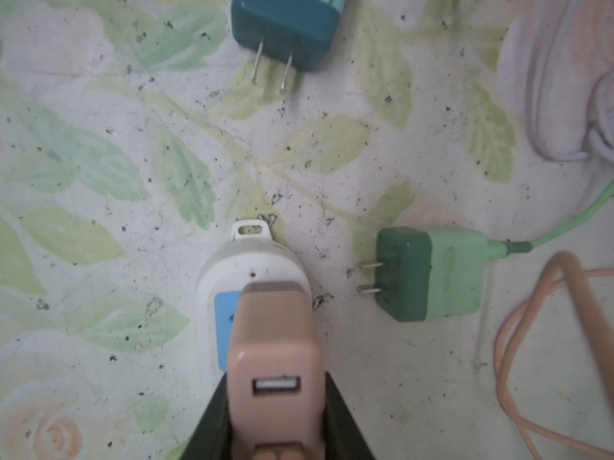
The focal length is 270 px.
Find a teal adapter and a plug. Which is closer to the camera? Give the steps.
Teal adapter: at (285, 11), depth ≈ 10.1 cm
Plug: at (427, 264), depth ≈ 12.4 cm
Compare the depths: 10.1 < 12.4
Closer: teal adapter
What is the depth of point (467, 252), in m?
0.127
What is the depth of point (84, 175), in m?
0.124
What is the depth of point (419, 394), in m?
0.169
